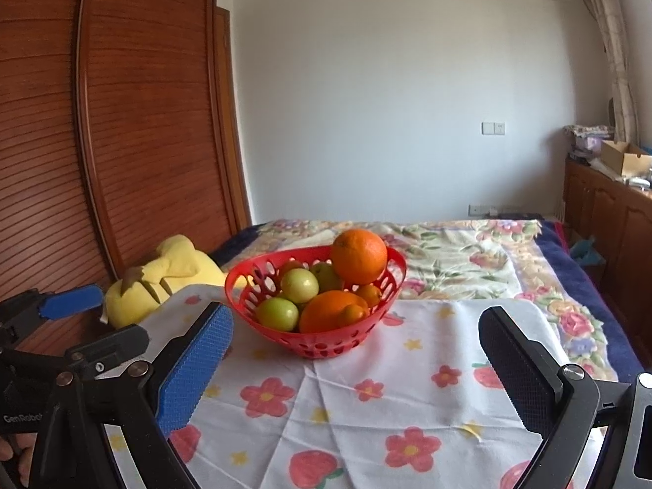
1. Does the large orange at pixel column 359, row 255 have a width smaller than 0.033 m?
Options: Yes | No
No
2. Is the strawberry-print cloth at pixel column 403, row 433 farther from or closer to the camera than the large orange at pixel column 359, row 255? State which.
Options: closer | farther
closer
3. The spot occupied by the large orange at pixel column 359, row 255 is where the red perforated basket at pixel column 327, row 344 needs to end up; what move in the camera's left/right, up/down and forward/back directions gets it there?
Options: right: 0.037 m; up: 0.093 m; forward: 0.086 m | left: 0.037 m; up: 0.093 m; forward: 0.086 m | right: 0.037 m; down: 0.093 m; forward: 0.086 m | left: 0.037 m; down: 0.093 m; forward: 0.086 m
right: 0.037 m; up: 0.093 m; forward: 0.086 m
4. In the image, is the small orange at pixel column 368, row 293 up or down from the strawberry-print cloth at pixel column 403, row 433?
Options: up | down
up
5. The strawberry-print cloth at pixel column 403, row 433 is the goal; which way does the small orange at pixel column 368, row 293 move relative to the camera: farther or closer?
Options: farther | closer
closer
